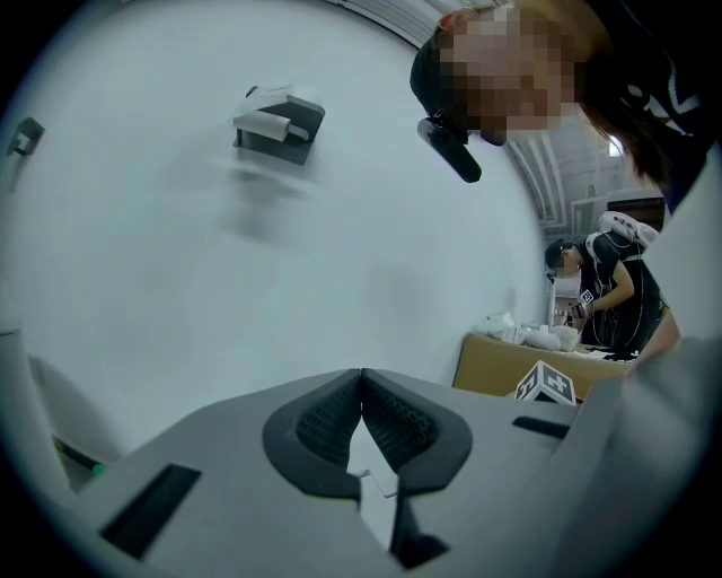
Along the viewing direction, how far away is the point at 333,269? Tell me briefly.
The z-distance from the camera to the point at 333,269 is 39.1 centimetres.
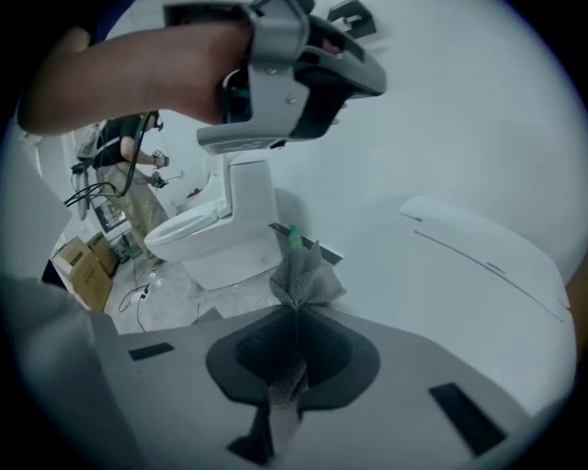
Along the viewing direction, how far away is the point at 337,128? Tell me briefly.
The z-distance from the camera to the point at 337,128 is 45.6 centimetres.
